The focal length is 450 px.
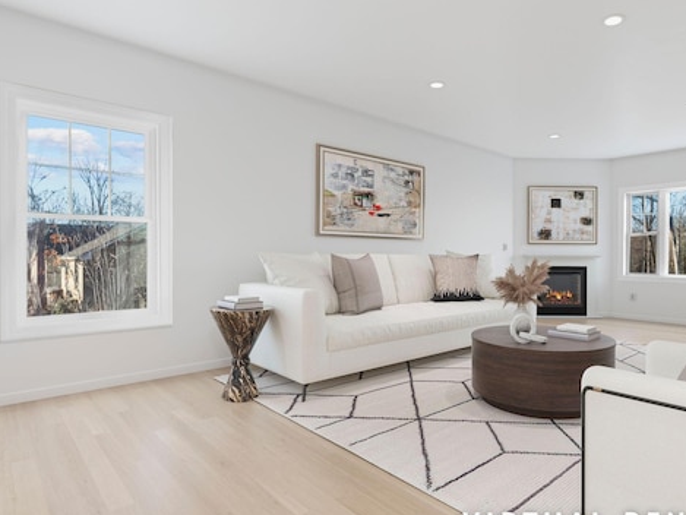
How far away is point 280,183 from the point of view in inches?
170

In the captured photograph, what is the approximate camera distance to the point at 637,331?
5.34 meters

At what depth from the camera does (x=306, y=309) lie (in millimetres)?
3021

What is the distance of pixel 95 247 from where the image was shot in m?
3.60

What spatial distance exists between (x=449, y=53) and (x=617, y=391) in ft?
9.33

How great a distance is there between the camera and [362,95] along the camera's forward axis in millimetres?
4376

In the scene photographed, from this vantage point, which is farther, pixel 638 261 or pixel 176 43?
pixel 638 261

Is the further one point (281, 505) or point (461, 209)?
point (461, 209)

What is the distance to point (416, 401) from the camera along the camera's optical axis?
116 inches

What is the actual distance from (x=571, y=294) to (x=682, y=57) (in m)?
4.28

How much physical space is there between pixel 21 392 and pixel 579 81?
4.82m

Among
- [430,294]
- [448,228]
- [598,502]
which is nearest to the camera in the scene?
[598,502]

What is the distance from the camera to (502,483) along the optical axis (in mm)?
1869

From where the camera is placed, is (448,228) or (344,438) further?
(448,228)

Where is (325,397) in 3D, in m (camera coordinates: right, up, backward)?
(-0.11, -0.95, -3.10)

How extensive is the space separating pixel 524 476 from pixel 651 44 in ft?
10.1

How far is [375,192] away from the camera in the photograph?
16.6 ft

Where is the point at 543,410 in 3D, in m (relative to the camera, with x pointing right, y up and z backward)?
(1.18, -0.90, -2.54)

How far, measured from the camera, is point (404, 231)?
212 inches

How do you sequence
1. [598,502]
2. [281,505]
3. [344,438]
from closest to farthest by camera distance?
[598,502]
[281,505]
[344,438]

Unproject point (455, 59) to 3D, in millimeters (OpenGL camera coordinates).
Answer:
(887, 1544, -3450)

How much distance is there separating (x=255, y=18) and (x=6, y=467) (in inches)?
110

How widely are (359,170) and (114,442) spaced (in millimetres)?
3384
